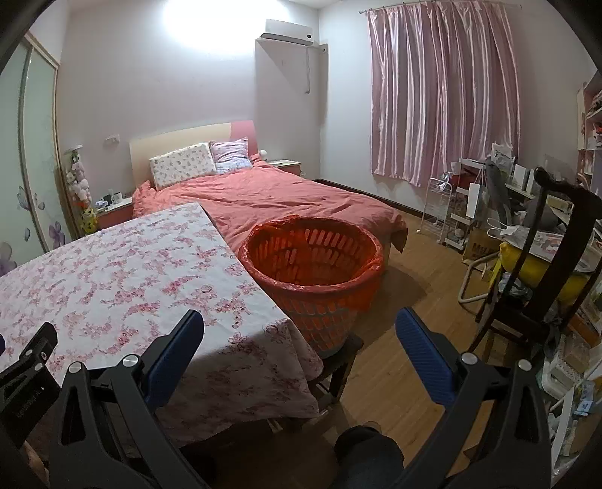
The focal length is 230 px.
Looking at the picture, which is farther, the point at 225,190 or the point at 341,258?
the point at 225,190

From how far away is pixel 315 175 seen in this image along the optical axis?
134.22 inches

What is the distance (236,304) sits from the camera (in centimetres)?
28.8

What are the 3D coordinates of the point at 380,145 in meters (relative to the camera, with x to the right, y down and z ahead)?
(0.939, -1.170, 2.434)

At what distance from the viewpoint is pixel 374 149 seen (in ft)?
8.202

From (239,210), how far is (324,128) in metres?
2.436

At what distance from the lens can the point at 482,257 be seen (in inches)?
56.27

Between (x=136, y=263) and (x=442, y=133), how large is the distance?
2.461m

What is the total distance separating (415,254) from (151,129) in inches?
109.81

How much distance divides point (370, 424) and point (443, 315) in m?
0.776

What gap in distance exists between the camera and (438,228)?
203.3 centimetres

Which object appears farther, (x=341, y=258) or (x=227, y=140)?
(x=227, y=140)

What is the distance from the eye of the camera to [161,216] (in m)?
0.582

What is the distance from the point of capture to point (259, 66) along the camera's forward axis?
87.35 inches

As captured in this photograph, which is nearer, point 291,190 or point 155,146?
point 291,190

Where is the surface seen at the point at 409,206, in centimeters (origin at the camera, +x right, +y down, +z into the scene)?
(125.8, -44.5, 246.0)

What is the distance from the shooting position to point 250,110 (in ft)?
7.932

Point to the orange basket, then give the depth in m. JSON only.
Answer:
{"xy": [312, 263], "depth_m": 0.588}
